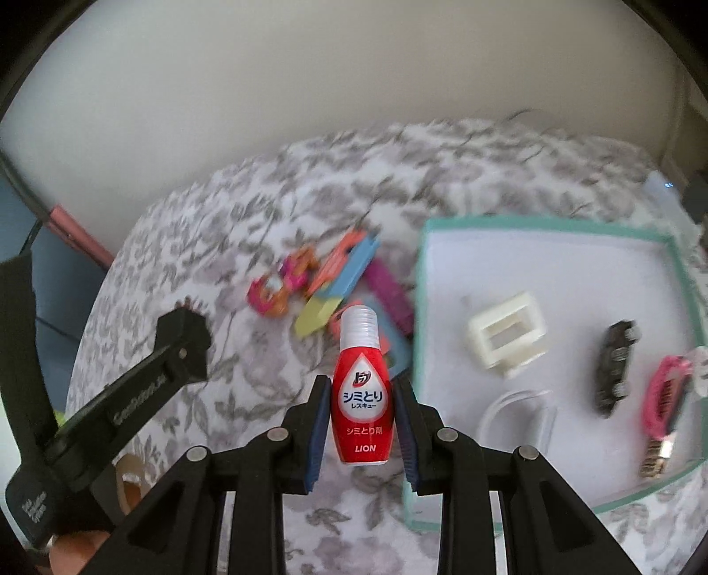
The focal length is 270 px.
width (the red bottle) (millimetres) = 25
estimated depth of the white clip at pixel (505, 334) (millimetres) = 179
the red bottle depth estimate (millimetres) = 108
